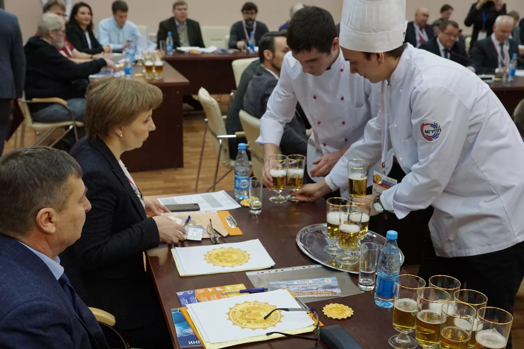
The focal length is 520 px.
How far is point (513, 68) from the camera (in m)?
5.953
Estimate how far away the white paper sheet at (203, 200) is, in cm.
225.2
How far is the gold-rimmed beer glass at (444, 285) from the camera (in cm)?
134.0
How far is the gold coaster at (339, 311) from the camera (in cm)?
141.5
